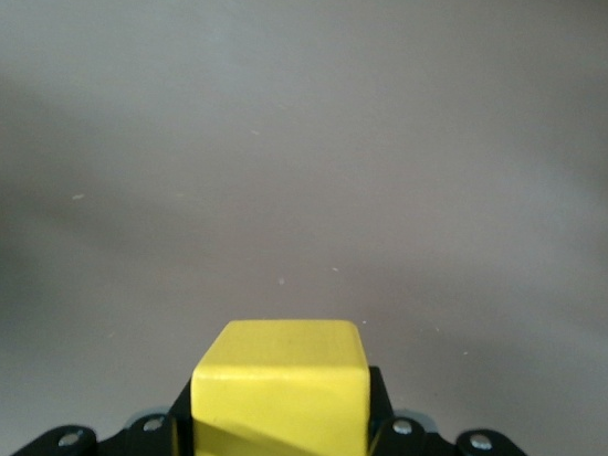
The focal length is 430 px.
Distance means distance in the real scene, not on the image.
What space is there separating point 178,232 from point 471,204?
0.274 meters

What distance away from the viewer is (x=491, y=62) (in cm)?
35.4

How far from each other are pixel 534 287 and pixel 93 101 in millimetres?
442

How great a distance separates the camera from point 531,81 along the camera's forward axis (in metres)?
0.352

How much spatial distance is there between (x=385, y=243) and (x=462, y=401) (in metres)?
0.176

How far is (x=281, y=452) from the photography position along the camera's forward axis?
121 millimetres

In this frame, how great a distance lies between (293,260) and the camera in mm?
406

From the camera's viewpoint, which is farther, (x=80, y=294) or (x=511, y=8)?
(x=80, y=294)

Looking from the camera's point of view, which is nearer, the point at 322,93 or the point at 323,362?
the point at 323,362

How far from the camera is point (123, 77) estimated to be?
0.397 meters

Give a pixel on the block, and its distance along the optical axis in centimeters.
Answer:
[279,393], 12.0 centimeters

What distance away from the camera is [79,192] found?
1.384 feet

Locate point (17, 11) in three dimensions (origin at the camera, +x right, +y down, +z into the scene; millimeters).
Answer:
(-260, -197, 399)

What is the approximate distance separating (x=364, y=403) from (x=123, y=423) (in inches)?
17.05

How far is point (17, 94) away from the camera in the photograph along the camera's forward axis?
1.353 feet

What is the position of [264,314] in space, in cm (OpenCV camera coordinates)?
(-3.8, 8.5, 42.0)

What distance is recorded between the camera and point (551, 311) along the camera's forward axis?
383 mm
